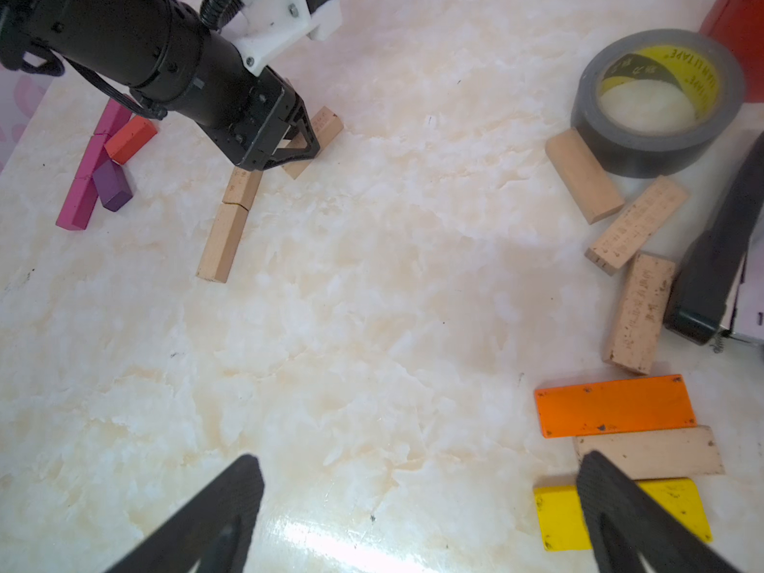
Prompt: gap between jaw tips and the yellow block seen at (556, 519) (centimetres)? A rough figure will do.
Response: roughly 16 cm

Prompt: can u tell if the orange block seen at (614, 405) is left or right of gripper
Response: Right, as far as I can tell.

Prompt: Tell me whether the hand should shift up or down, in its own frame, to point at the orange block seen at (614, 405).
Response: In the end effector's frame, the vertical direction toward the orange block seen at (614, 405) is down.

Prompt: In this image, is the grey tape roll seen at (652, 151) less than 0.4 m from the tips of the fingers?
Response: yes

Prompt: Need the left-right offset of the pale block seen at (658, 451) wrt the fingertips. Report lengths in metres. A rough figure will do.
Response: That's 0.15 m right.

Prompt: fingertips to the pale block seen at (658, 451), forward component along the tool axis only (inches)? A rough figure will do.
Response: 3 in more.

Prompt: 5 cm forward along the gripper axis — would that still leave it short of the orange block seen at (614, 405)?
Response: yes

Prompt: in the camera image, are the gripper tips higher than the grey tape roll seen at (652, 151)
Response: No.

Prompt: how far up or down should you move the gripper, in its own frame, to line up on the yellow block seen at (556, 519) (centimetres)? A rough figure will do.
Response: For the arm to point straight at the yellow block seen at (556, 519), its up/down shift in the tool frame is 12 cm down.

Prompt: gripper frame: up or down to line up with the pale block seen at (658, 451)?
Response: To aim directly at the pale block seen at (658, 451), the end effector must shift, in its own frame, down.

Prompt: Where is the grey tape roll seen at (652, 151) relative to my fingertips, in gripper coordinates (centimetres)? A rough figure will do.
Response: It's 17 cm right, 6 cm up and 19 cm forward in the gripper's frame.

